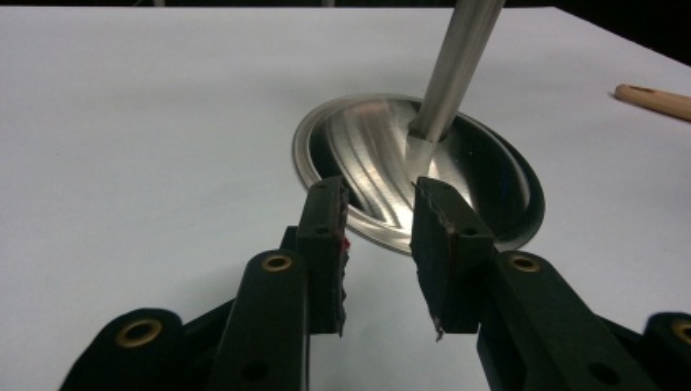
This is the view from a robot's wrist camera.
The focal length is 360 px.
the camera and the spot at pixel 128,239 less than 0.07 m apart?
No
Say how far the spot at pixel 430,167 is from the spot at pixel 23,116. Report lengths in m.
0.218 m
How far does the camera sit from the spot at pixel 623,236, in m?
0.194 m
